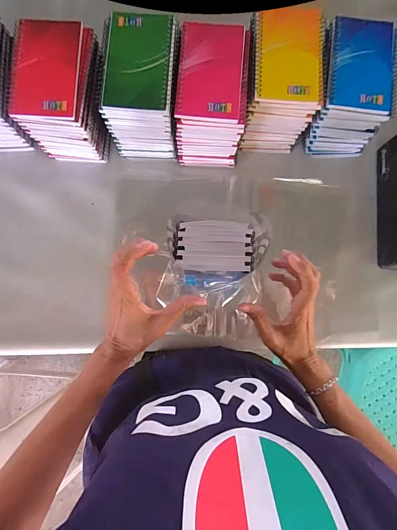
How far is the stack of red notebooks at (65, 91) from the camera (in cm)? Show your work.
Edges: (60, 21), (61, 161)
Actual span ≈ 20.0 cm
Span in the image = √((61 − 60)² + (161 − 21)²) = 140 px
Focal length ≈ 310 px
Distance = focal length × actual span ÷ span in the image = 310 × 20.0 ÷ 140 = 44.3 cm
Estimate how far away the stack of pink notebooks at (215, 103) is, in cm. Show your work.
Edges: (214, 23), (207, 166)
Actual span ≈ 20.8 cm
Span in the image = √((214 − 207)² + (166 − 23)²) = 143 px
Distance = focal length × actual span ÷ span in the image = 310 × 20.8 ÷ 143 = 45.1 cm
